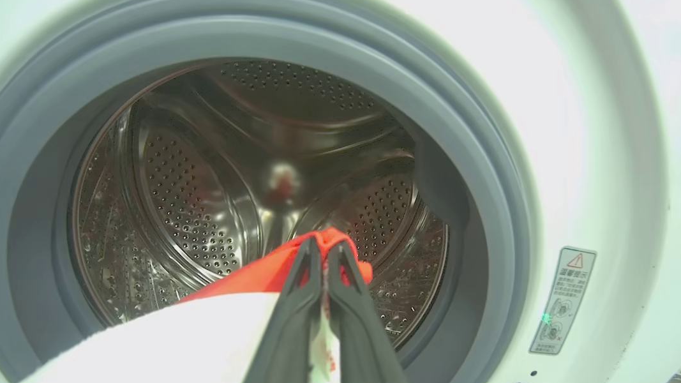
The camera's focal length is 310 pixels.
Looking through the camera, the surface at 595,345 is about 7.9 in away.
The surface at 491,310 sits 7.3 in from the camera.
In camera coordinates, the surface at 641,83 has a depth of 5.6 in.
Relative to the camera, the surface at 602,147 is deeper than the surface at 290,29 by 1.3 in.
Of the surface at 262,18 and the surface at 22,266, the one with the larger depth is the surface at 22,266.
